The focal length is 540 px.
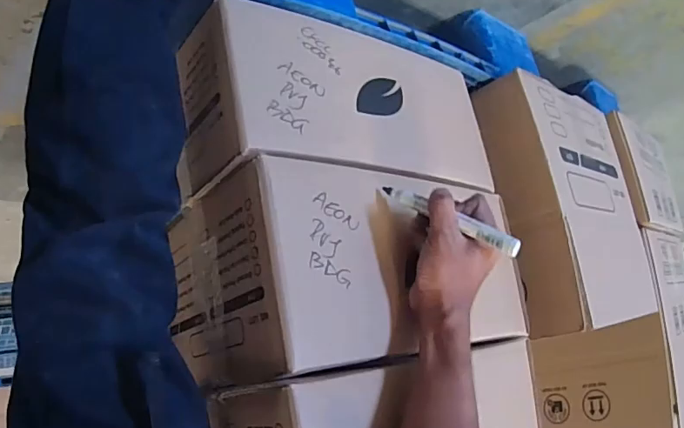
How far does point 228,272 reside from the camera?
1.529 ft

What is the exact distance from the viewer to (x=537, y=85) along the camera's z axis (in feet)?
2.473

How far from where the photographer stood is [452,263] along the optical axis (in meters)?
0.455

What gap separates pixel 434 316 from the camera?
0.450 metres

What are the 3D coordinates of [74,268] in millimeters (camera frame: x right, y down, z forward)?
(-192, 33, 353)

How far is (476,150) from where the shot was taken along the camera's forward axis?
2.238 feet

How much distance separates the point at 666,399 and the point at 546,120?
1.857 ft

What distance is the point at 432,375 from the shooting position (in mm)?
422

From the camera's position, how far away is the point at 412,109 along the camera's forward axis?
0.609 meters

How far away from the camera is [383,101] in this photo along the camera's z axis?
0.577 metres

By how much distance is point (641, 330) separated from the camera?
2.788 feet

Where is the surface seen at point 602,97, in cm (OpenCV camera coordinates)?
(61.3, -30.4, 115.3)

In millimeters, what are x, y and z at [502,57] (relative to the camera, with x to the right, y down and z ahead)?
(258, -263, 822)
